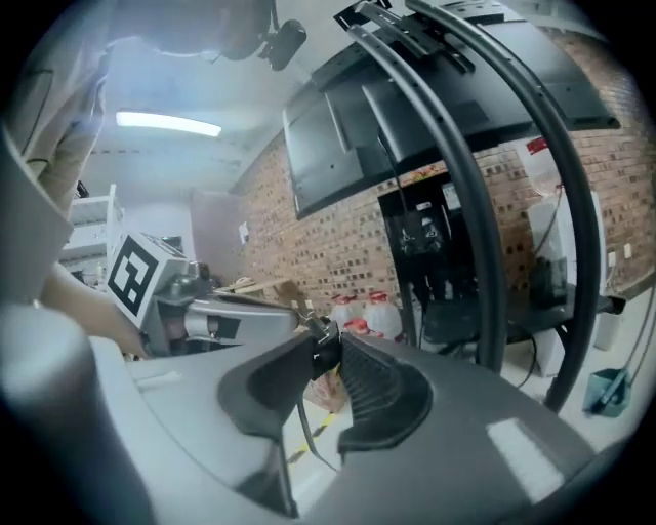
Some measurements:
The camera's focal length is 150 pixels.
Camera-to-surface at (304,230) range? roughly 144 centimeters
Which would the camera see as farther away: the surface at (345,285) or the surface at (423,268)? the surface at (345,285)
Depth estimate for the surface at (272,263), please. roughly 182 centimeters
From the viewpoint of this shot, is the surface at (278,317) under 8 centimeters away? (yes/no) no
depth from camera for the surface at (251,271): roughly 216 centimeters
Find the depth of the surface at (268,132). roughly 158 centimeters
